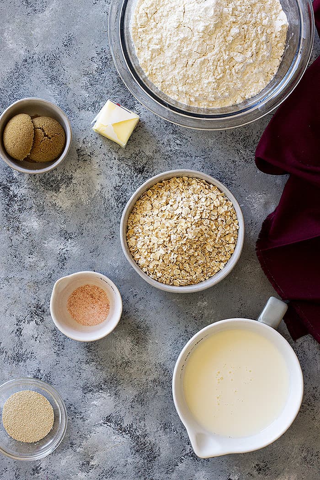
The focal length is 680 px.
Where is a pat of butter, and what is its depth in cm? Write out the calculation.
Position in the image: (115, 123)
Opposite edges: (98, 112), (131, 133)
Size in the image = √((131 − 98)² + (133 − 112)²) = 39 px
Real size ≈ 4.1 cm
Depth = focal length × real size / size in the image = 680 × 4.1 / 39 = 71.5 cm
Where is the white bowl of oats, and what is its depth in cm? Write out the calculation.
Position in the image: (182, 231)
Opposite edges: (120, 220), (242, 241)
Size in the image = √((242 − 120)² + (241 − 220)²) = 124 px
Real size ≈ 12.7 cm
Depth = focal length × real size / size in the image = 680 × 12.7 / 124 = 69.6 cm
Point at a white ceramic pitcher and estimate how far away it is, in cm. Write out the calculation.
Position in the image: (293, 400)
Opposite edges: (206, 458), (280, 301)
Size in the image = √((280 − 206)² + (458 − 301)²) = 174 px
Real size ≈ 18.2 cm
Depth = focal length × real size / size in the image = 680 × 18.2 / 174 = 71.1 cm
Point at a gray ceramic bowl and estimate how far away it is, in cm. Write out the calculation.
Position in the image: (200, 284)
Opposite edges: (144, 183), (221, 280)
Size in the image = √((221 − 144)² + (280 − 183)²) = 124 px
Real size ≈ 12.7 cm
Depth = focal length × real size / size in the image = 680 × 12.7 / 124 = 69.6 cm
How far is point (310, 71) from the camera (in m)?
0.709
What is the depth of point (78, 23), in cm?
73.7
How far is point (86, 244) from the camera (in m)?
0.746
